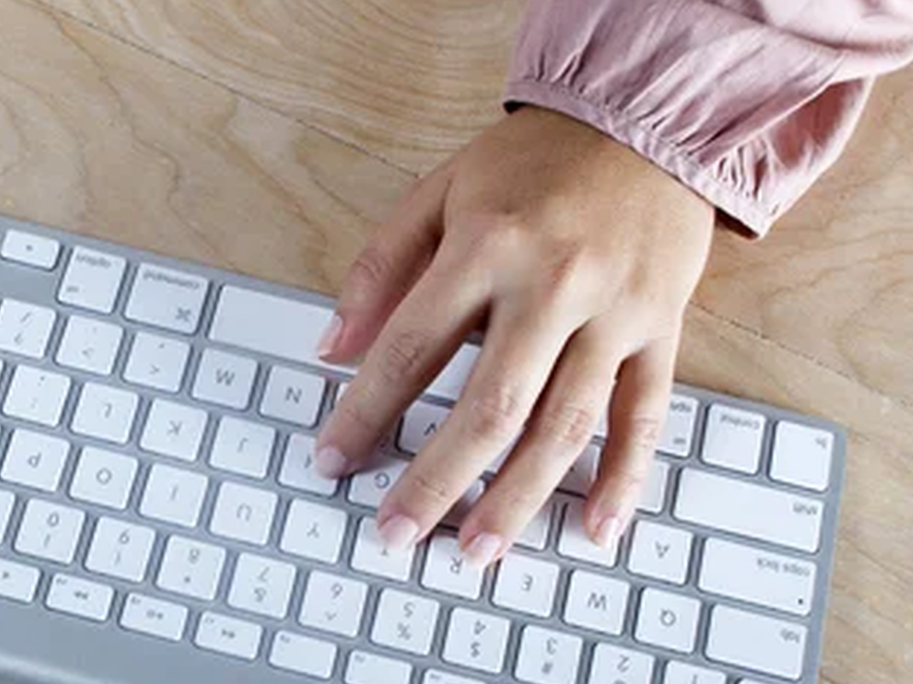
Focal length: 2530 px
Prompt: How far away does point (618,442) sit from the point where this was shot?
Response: Approximately 67.2 centimetres.

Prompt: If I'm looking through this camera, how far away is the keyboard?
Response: Approximately 66.2 centimetres.

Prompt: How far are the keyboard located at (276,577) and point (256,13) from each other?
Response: Approximately 17.5 centimetres.

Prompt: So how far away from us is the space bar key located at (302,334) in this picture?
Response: Approximately 69.4 centimetres.

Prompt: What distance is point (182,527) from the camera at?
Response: Approximately 66.6 centimetres.

